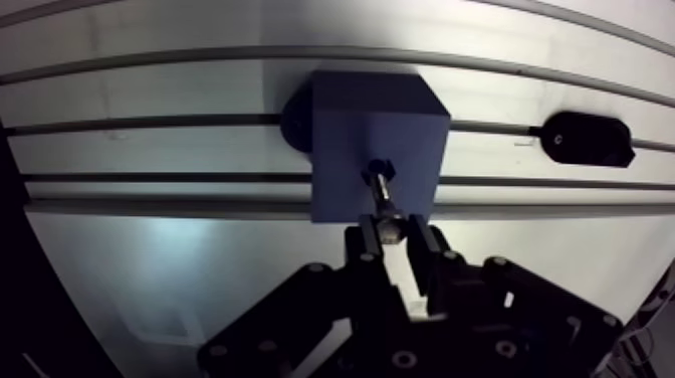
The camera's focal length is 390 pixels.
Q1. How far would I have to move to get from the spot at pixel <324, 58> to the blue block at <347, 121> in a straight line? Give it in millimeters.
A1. 72

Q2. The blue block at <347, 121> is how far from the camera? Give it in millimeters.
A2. 198

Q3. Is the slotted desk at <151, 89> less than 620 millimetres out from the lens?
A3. Yes

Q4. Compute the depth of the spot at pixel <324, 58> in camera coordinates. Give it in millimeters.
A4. 246

